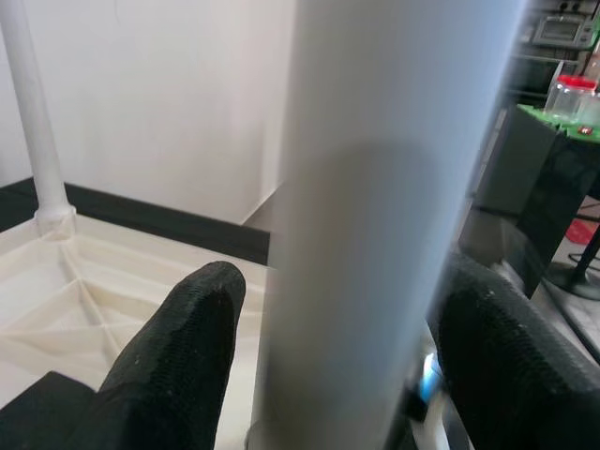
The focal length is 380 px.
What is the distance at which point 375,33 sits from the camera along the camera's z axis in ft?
0.128

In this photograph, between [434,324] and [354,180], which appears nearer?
[354,180]

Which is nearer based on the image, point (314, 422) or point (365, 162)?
point (365, 162)

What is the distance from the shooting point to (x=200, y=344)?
6.9cm

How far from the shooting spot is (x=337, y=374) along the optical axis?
0.206 ft

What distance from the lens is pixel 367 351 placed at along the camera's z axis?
0.198 feet

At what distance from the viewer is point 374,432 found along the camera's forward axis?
69mm

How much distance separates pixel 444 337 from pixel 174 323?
0.185 ft

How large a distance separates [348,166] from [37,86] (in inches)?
17.76

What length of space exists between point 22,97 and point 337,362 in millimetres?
450

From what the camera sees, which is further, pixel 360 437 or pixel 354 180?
pixel 360 437

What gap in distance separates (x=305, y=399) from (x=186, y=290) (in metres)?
0.032

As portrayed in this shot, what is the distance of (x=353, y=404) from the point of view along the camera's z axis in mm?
65

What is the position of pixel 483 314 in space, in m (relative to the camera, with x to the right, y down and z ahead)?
(0.034, 0.017, 0.071)

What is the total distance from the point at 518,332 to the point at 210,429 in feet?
0.188

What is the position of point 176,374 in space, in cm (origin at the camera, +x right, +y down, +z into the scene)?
(-2.1, 2.5, 6.2)

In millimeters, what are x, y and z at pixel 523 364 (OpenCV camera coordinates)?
(37, 23, 63)

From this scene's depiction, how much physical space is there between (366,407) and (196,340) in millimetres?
32

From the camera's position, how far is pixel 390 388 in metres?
0.065

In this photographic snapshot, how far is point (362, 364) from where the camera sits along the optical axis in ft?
0.202

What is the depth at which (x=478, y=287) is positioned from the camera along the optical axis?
71mm
